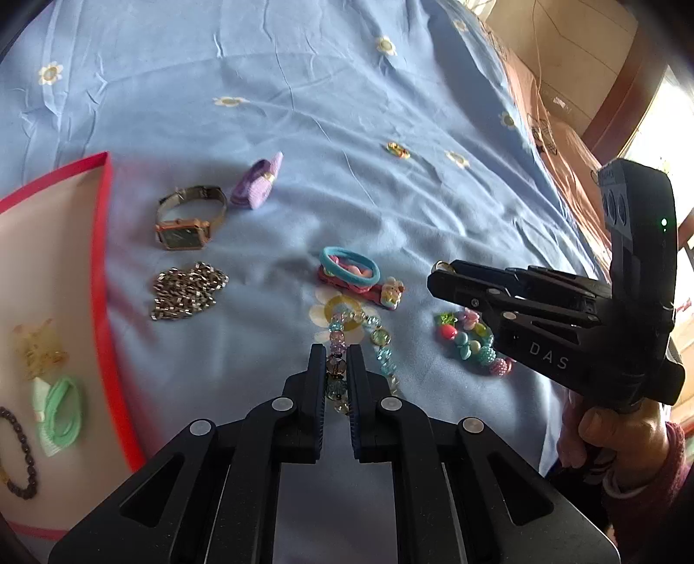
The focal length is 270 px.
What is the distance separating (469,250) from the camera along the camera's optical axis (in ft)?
0.713

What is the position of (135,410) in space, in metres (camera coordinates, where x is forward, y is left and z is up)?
(0.099, 0.104, -0.065)

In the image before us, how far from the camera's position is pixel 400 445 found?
0.061 m

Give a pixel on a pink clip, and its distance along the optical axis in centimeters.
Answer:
(351, 269), 17.2 centimeters

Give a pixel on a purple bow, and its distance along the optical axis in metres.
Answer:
(258, 182), 0.175 metres

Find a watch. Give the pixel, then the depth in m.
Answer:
(185, 221), 0.153 m

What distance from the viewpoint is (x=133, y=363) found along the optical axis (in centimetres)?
11.3

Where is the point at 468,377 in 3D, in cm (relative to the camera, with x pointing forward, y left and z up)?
(15.3, -8.8, -6.1)

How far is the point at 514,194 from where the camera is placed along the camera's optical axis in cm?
34.0

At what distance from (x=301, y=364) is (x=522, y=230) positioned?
0.324 m

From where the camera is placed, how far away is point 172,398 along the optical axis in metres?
0.109

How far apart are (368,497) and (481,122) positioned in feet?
2.148

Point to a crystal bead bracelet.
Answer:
(336, 368)

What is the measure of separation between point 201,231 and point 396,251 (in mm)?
143

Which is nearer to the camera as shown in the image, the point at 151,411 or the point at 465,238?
the point at 151,411

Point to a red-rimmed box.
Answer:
(101,277)

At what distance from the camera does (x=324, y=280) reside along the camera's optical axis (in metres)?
0.175

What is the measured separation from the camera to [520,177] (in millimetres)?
424

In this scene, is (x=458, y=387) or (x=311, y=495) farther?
(x=458, y=387)

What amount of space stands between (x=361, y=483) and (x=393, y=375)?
6.3 centimetres

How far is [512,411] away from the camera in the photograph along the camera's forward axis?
0.141 metres

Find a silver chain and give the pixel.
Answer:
(185, 288)

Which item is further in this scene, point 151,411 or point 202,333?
point 202,333
